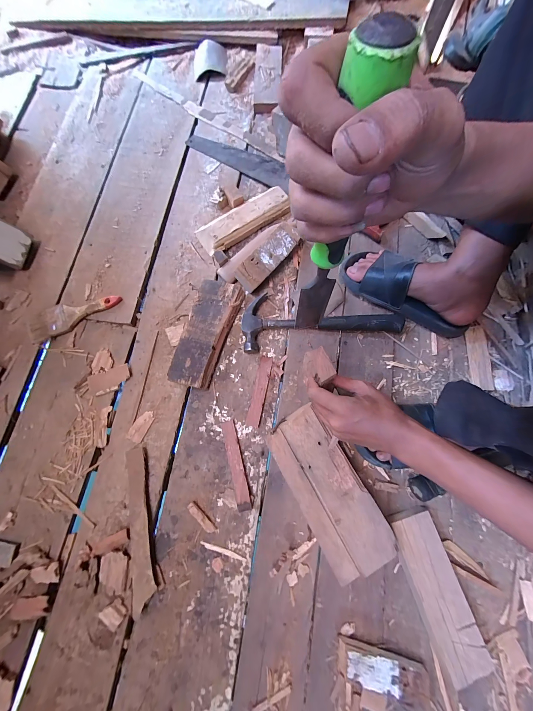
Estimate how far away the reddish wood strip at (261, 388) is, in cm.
48.7
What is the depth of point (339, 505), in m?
0.393
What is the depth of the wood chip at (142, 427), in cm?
48.7
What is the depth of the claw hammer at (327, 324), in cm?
51.8
